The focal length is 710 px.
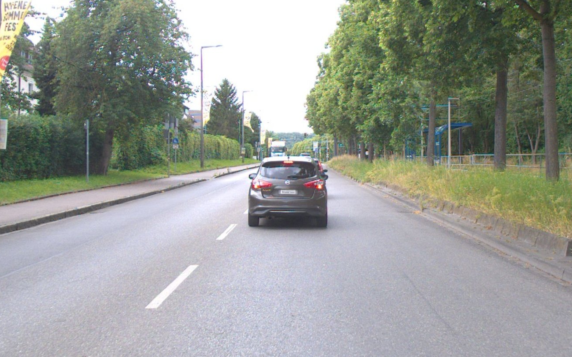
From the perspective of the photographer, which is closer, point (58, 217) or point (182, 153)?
point (58, 217)

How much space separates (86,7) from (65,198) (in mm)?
16168

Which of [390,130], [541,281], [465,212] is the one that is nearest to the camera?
[541,281]

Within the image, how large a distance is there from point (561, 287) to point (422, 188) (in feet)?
45.9

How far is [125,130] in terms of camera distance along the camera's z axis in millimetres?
43319

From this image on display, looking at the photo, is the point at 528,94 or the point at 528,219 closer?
the point at 528,219

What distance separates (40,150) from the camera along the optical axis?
3388 centimetres

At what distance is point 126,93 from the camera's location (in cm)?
3784

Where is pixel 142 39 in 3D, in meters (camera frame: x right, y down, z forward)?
(-7.15, -6.61, 35.59)

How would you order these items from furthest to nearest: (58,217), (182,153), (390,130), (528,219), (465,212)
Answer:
(182,153)
(390,130)
(58,217)
(465,212)
(528,219)

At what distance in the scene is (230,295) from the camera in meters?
8.14

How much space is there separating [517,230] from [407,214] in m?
7.12

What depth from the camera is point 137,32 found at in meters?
36.9

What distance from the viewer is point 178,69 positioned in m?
38.6

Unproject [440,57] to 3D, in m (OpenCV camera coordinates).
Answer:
(4.97, -3.72, 22.46)

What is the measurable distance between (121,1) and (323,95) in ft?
130

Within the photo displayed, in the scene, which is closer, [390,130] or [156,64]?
[156,64]

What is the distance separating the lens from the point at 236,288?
8559mm

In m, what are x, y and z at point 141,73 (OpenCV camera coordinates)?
(-7.78, -5.38, 38.42)

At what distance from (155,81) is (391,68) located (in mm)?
18190

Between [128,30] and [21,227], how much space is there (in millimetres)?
22367

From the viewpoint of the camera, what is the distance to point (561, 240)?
1075 cm

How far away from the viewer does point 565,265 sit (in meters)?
9.55
